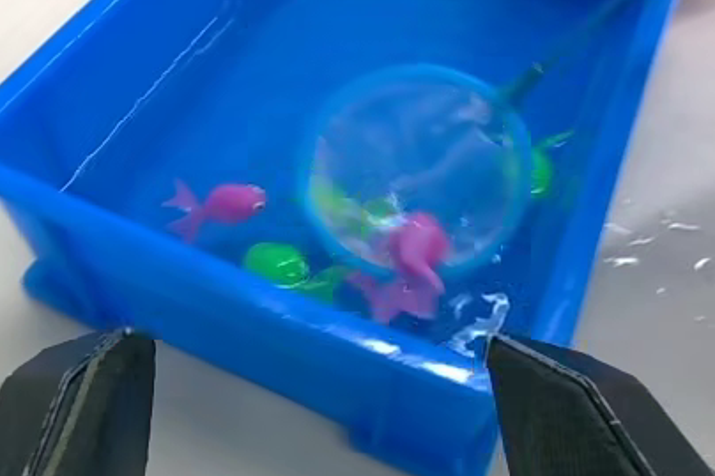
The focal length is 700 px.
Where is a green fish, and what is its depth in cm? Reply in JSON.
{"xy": [278, 262], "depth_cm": 25.0}
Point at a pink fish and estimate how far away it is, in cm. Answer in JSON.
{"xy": [230, 204], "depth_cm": 26.9}
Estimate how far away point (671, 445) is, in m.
0.065
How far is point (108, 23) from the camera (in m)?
0.251
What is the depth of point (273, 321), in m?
0.188
